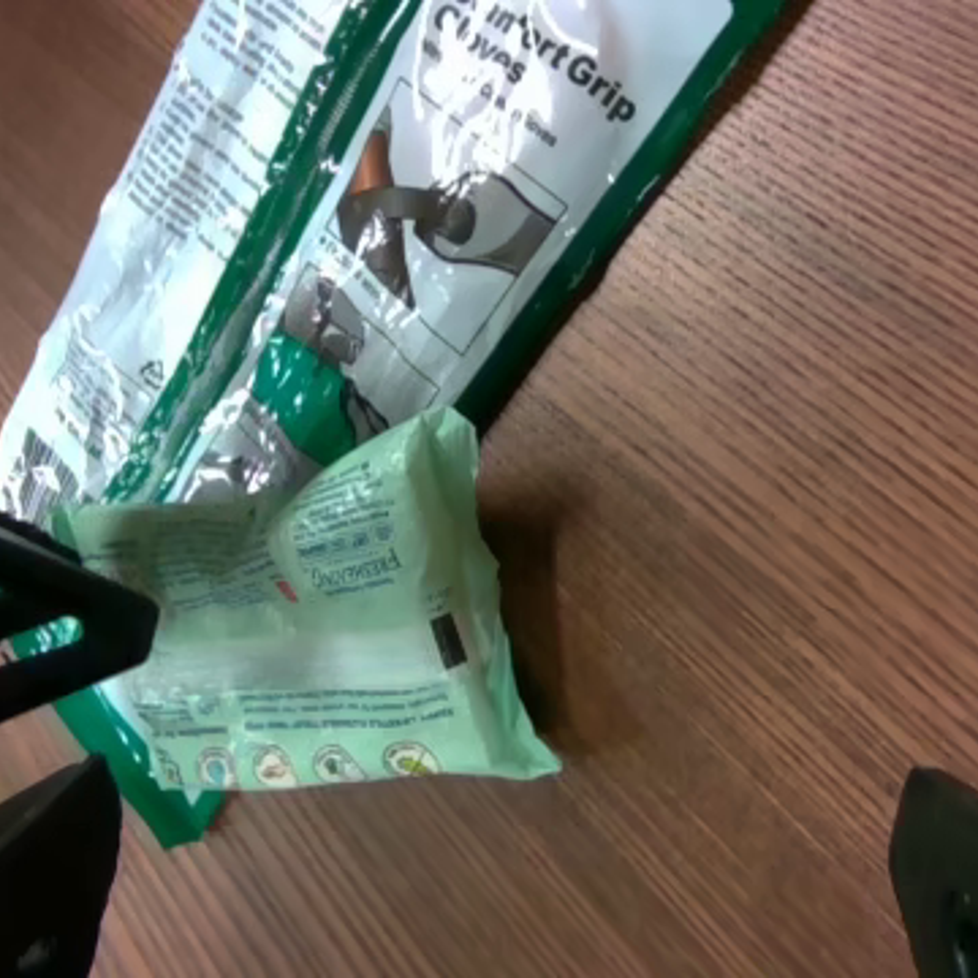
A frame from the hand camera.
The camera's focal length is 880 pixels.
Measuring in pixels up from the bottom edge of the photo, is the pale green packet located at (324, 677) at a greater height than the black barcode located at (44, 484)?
no
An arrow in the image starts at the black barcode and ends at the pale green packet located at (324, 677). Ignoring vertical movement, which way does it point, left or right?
right
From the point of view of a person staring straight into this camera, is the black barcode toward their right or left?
right
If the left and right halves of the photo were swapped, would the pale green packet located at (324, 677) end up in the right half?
yes
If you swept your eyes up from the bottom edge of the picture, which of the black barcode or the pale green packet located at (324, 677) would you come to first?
the pale green packet
